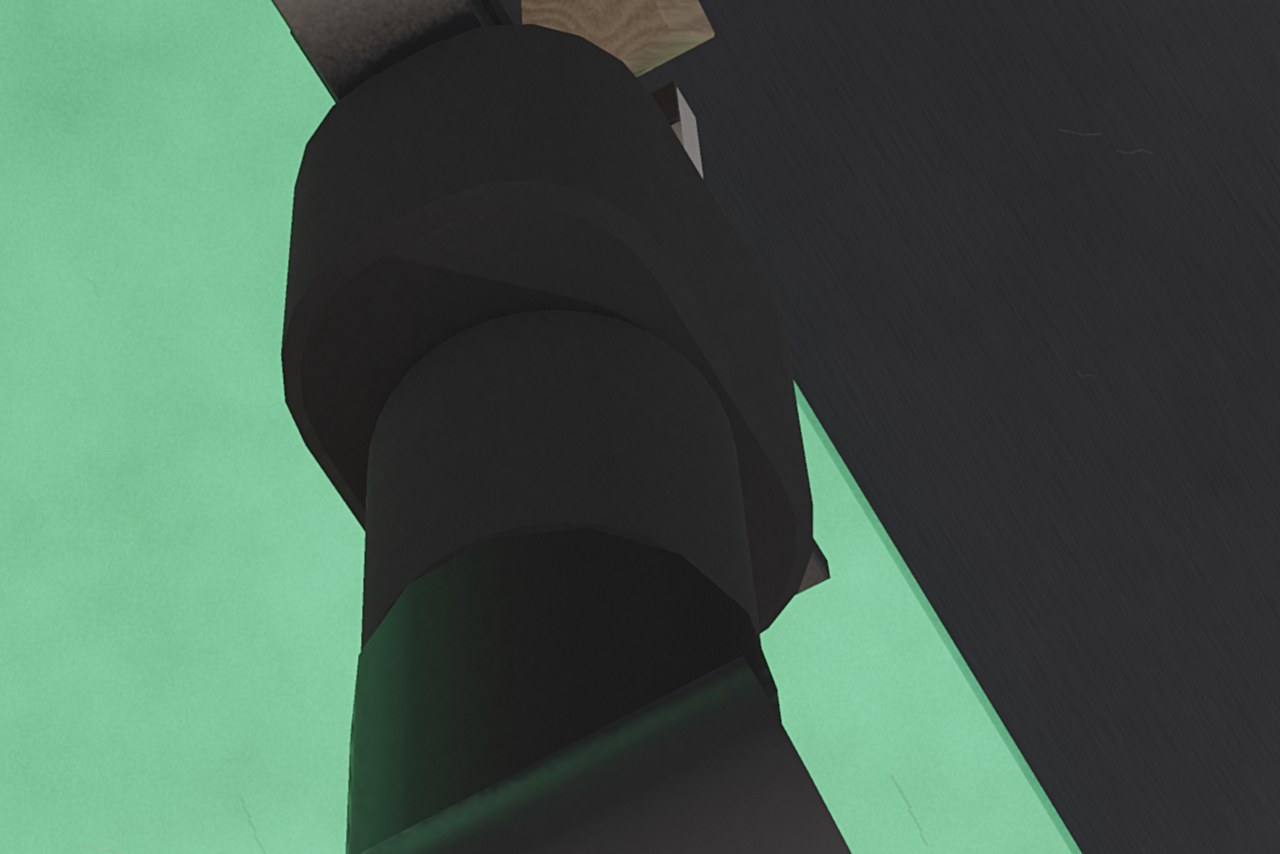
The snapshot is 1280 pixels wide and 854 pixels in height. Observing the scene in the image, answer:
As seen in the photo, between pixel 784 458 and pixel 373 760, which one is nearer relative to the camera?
pixel 373 760

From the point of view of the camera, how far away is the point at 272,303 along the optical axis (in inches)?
34.19

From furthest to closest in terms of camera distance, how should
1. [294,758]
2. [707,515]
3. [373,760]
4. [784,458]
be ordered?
[294,758], [784,458], [707,515], [373,760]

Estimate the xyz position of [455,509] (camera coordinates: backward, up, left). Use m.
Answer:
(-0.448, -0.009, 0.021)

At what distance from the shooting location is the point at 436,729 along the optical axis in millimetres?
409

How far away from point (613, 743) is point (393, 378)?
11.9cm

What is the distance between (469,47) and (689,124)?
124 mm

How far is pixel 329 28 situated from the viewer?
0.525 metres

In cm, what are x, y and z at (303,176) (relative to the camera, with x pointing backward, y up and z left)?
(-52.2, 3.3, 4.4)

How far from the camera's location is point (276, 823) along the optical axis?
2.827 feet

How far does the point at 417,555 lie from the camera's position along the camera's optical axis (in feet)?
1.462

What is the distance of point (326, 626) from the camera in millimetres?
864

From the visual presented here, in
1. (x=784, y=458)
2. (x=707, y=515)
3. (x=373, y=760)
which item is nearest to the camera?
(x=373, y=760)

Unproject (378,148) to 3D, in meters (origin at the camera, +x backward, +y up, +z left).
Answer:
(-0.505, 0.036, 0.033)

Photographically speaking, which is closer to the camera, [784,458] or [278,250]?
[784,458]

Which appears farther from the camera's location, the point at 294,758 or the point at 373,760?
the point at 294,758

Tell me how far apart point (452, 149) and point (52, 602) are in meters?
0.393

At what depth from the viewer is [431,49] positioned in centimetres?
52.3

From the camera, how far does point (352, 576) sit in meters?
0.865

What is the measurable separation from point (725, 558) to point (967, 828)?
0.420 m

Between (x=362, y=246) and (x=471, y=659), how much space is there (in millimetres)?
83

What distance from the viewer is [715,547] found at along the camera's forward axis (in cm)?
45.0

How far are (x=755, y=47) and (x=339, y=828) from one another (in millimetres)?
894
